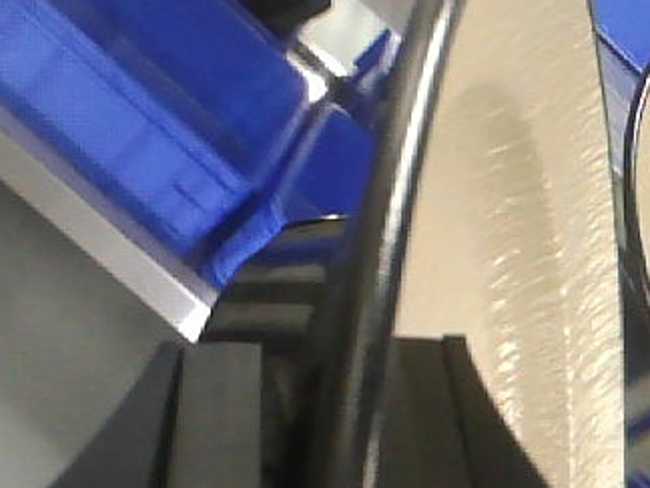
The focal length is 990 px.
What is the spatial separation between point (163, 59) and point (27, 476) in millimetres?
591

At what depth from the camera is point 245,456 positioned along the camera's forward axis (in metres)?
0.09

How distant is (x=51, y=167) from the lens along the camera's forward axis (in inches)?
44.81

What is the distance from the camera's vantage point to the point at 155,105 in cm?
108.0

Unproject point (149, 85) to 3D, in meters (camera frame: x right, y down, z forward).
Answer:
(-0.234, -0.211, 1.302)

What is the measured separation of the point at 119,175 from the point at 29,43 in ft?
0.60

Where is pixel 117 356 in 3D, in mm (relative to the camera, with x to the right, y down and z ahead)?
(-325, 175, 1563)

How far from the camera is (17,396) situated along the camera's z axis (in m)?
1.41

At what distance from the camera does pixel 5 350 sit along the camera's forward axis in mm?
1441

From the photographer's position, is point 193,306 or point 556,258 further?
point 193,306

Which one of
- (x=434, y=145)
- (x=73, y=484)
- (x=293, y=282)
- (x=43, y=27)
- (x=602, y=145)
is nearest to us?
(x=73, y=484)

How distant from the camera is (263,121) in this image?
1.29 m

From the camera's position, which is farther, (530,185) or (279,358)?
(530,185)

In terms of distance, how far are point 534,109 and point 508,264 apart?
3.6cm

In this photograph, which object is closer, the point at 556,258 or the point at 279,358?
the point at 279,358

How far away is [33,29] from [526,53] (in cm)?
97.5

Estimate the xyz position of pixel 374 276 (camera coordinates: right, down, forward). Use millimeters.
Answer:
(5, 3, 95)

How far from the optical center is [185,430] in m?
0.10

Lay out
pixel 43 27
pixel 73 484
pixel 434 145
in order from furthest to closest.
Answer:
pixel 43 27 > pixel 434 145 > pixel 73 484

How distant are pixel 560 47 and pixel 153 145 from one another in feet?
3.10

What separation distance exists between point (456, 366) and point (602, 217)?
15.4 cm

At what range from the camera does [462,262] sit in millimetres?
208

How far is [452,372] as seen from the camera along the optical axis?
0.11m
